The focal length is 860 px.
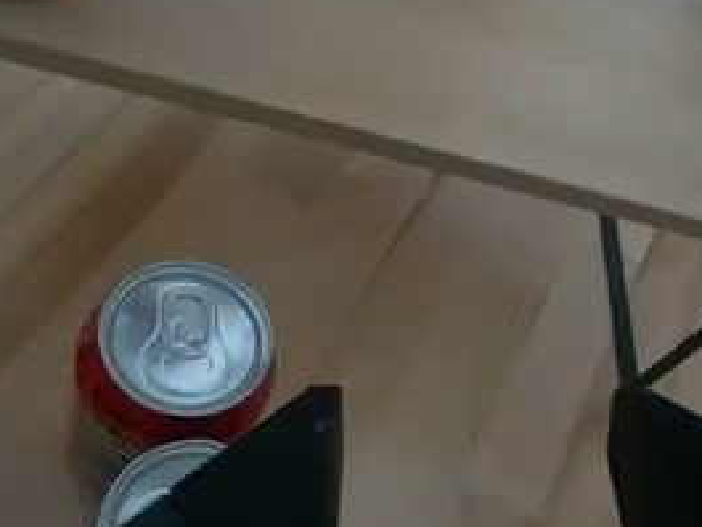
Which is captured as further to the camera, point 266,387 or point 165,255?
point 165,255

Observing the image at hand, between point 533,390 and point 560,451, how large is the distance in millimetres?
35

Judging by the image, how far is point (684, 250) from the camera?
54.5 cm

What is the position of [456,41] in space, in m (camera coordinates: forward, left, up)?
(0.353, -0.044, 0.092)

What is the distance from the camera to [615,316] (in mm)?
496

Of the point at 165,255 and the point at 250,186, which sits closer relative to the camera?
the point at 165,255

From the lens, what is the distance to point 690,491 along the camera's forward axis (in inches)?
3.17

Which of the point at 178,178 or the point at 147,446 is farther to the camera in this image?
the point at 178,178

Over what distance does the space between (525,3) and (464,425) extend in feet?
0.672

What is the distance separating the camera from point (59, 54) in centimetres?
28.9

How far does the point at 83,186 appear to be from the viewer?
0.437 m

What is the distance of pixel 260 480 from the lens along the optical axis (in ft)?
0.250

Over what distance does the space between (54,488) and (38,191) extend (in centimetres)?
14.8

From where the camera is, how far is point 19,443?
1.190 feet

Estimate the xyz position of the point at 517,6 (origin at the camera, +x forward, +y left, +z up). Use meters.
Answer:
(0.380, -0.075, 0.114)

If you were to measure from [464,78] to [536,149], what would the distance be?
41mm

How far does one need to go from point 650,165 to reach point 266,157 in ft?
0.705

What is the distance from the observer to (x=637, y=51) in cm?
39.2

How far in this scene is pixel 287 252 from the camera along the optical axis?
1.482 ft

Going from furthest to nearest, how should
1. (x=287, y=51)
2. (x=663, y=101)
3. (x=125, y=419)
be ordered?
(x=663, y=101) > (x=287, y=51) > (x=125, y=419)

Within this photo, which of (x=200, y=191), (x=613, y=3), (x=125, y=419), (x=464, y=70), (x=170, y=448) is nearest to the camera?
(x=170, y=448)

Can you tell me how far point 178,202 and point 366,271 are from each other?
0.104 meters

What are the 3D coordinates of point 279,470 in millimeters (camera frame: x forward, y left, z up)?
(79, 6, -19)
